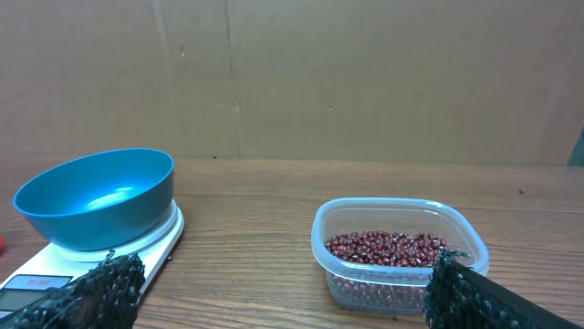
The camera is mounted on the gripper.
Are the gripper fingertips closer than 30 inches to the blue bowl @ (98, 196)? Yes
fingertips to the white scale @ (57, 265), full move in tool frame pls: 10.4 inches to the left, then 6.8 inches down, then 7.1 inches forward
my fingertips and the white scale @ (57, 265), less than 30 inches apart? Yes
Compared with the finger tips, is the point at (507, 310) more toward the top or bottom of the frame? Bottom
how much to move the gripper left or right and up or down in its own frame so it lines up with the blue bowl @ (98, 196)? 10.7 inches to the left, then 5.6 inches down
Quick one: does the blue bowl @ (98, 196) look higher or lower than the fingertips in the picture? Higher
